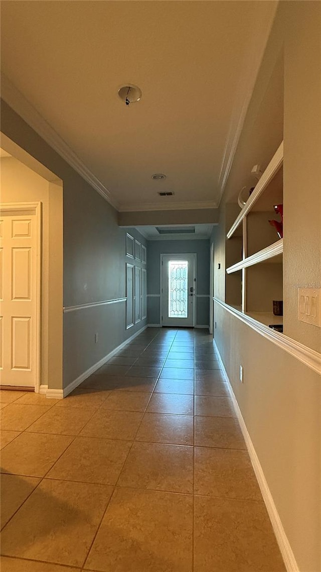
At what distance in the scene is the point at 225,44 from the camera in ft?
4.74

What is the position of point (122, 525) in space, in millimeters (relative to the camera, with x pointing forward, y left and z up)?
(1245, 178, -1112)

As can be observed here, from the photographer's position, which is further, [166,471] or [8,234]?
[8,234]

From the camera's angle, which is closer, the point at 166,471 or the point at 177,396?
the point at 166,471

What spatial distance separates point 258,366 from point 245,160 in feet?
5.44

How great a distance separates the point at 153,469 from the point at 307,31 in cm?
217

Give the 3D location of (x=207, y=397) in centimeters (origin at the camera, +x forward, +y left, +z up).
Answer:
(265, -47, -110)

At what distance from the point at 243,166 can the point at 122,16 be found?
1.42 m

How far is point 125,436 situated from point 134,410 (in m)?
0.40

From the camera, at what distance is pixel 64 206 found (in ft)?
8.80

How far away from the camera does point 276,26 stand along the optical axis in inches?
47.6

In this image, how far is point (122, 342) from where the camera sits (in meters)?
4.75

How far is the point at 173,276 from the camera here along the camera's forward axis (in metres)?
7.40

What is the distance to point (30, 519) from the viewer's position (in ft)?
4.20

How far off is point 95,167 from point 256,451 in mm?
3014

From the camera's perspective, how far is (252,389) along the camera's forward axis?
5.88ft

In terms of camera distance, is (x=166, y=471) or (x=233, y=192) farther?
(x=233, y=192)

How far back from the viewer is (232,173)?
8.95 ft

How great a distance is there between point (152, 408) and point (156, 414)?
0.38 ft

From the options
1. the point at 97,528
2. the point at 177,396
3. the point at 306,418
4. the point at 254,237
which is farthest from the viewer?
the point at 177,396

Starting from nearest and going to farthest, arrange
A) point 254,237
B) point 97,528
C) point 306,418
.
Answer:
point 306,418 < point 97,528 < point 254,237

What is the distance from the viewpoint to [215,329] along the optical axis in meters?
4.86

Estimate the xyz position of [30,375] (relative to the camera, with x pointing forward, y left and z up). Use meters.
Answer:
(2.85, 1.38, -0.95)
